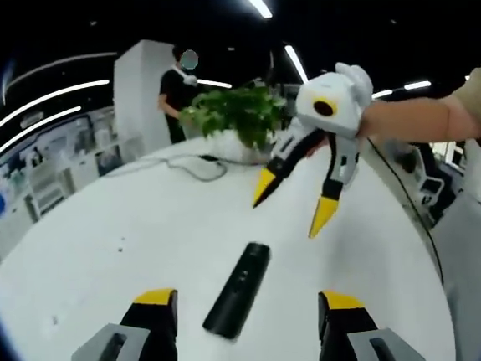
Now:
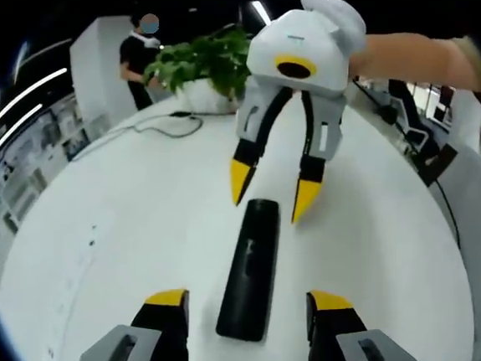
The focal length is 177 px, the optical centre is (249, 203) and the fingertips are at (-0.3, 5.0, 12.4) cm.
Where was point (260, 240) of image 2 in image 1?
[251, 271]
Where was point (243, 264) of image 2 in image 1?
[234, 286]
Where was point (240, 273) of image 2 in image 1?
[230, 292]
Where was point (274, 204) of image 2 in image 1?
[267, 248]
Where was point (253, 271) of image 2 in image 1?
[240, 292]
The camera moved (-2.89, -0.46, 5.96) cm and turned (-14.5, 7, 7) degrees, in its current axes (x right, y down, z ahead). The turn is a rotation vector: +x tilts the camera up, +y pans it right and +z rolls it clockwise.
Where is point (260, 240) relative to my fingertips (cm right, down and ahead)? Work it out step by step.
Match in image 1: (251, 271)
Lens distortion: small
With the camera's turn undone = (251, 271) rotated by (14.5, -7, -7) degrees = (235, 224)
Disparity in x = 235 - 260 = -25 px
Pixels from centre = 235 - 249 = -14 px
Depth = (focal length * move right - pixels from centre * move ahead) / disparity = (177 * (-2.89) - (-14) * 5.96) / (-25) = (-511.53 - (-83.44)) / (-25) = -428.09 / (-25) = 17.1 cm
Right of the camera = (x - centre x) * depth / focal length = (260 - 249) * 17.1 / 177 = 1.1 cm
Down from the camera = (y - centre y) * depth / focal length = (240 - 203) * 17.1 / 177 = 3.6 cm
Offset = (right, down, depth) - fingertips = (1.1, 3.6, 17.1) - (-0.3, 5.0, 12.4) = (1.4, -1.4, 4.7) cm
If I closed now, would that point be between the fingertips? no
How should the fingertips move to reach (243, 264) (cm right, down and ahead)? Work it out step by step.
Match in image 1: (234, 286)
Lens distortion: too large to triangulate
Depth ~ 15.3 cm
Right of the camera ~ -0.5 cm
Down from the camera ~ 5.5 cm
Offset = (right, down, depth) - fingertips = (-0.5, 5.5, 15.3) - (-0.3, 5.0, 12.4) = (-0.2, 0.5, 2.9) cm
If I closed now, would that point be between the fingertips? no
